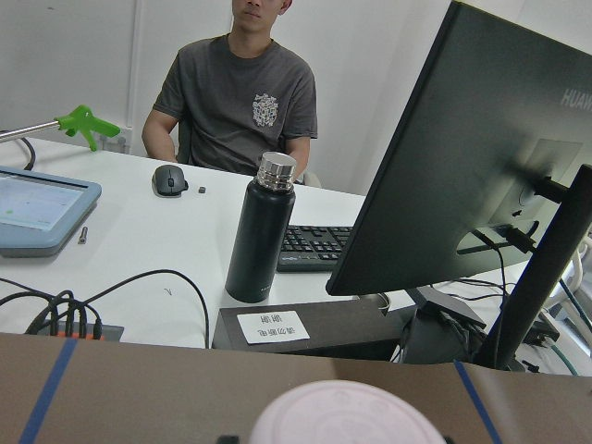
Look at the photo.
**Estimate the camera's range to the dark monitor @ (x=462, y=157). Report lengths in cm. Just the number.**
44.5

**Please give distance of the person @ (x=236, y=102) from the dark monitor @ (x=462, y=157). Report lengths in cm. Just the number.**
102.0

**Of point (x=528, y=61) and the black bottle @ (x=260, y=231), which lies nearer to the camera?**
point (x=528, y=61)

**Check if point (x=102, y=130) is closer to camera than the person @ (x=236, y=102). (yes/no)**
Yes.

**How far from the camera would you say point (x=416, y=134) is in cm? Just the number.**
39.4

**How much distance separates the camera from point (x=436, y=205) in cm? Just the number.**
47.2

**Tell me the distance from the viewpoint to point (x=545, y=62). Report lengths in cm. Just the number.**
42.7

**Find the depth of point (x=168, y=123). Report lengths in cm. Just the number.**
137.7

